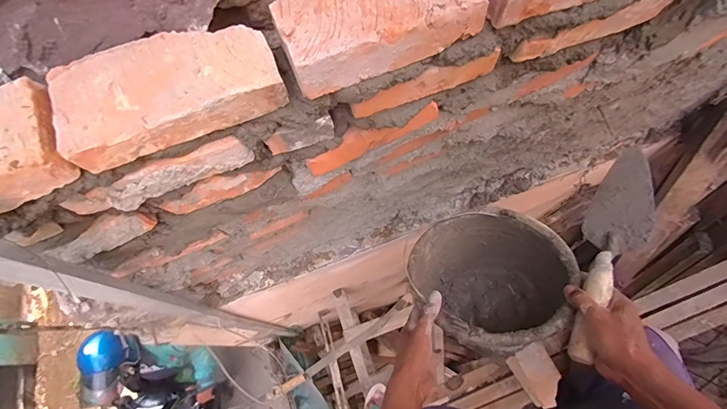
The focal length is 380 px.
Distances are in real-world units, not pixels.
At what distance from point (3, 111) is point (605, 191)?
71.6 cm

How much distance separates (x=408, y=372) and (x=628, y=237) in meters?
0.375

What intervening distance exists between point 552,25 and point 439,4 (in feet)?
0.416

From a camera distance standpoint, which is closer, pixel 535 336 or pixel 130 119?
pixel 130 119

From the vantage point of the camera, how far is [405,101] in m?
0.403

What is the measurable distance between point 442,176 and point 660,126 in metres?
0.623

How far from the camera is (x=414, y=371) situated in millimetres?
514

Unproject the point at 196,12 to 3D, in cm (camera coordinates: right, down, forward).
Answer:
(-14.6, -16.7, 32.8)

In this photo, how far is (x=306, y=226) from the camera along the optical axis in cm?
66.6

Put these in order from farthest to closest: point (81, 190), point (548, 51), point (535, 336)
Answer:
point (535, 336) > point (548, 51) > point (81, 190)

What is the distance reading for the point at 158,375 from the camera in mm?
2210

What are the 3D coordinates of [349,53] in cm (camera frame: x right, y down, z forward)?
(-1.1, -12.7, 31.6)

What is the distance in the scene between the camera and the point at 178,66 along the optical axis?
12.51 inches

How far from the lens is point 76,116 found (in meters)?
0.301

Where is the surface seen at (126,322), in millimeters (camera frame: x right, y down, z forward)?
(-392, 194, 622)

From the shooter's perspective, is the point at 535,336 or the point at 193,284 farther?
the point at 193,284

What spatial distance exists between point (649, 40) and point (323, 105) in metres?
0.420

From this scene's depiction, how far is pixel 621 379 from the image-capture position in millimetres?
449

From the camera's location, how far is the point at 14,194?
0.312 meters

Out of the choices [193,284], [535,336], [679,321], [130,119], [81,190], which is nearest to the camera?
[130,119]

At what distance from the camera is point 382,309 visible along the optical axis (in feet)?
7.450

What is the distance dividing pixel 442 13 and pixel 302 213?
14.57 inches

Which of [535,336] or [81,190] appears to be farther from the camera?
[535,336]
